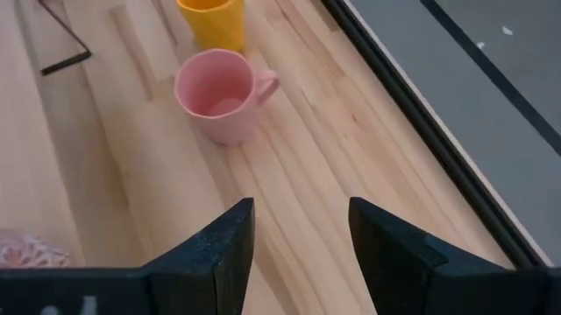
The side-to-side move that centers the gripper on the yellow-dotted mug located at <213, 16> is 9.0 cm to the left.
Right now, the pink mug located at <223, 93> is 31.3 cm from the gripper tips.
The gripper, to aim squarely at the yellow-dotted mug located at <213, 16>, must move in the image up.
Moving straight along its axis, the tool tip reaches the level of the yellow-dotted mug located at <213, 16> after 30.0 cm.
